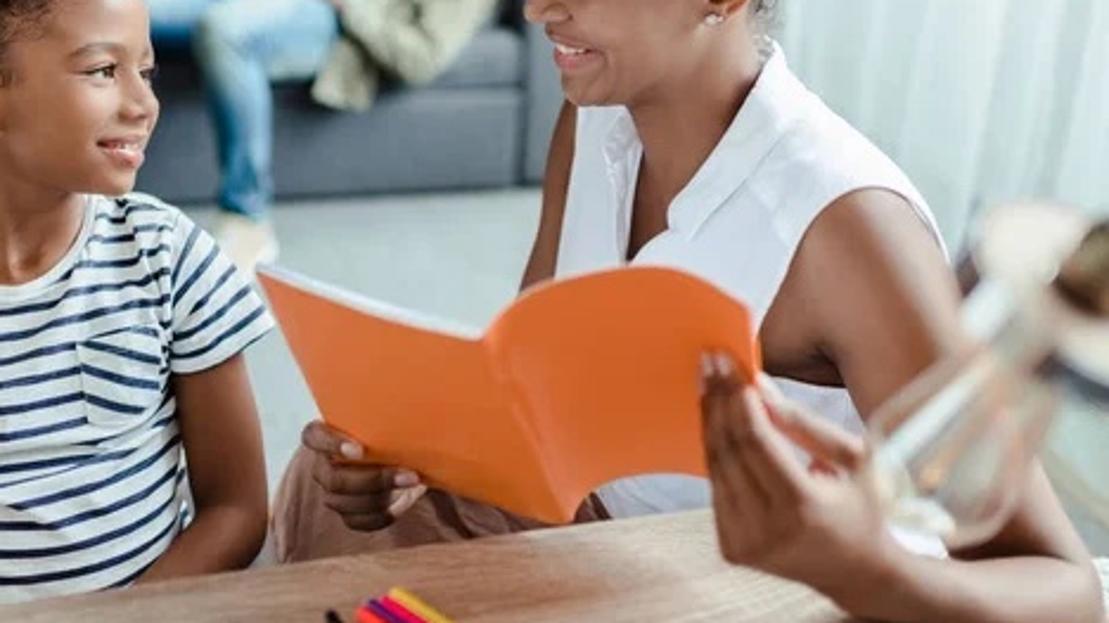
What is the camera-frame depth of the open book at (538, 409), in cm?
79.0
